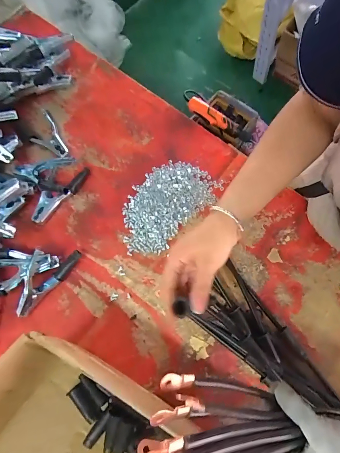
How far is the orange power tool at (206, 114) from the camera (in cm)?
94.3
